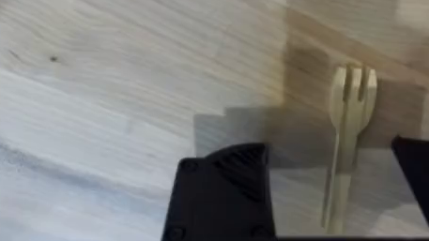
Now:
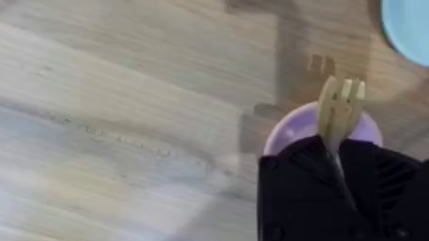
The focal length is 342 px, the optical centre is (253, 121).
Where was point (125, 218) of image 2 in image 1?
out of view
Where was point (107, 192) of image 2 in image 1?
out of view
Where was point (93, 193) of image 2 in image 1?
out of view
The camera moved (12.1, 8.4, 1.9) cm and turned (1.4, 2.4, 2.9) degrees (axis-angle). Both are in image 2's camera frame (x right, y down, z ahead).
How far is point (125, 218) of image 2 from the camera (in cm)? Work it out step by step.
Same point in image 1: out of view, so can't triangulate
Depth by eye: about 24.2 cm
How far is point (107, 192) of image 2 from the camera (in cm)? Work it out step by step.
Same point in image 1: out of view, so can't triangulate
Depth by eye: about 23.3 cm
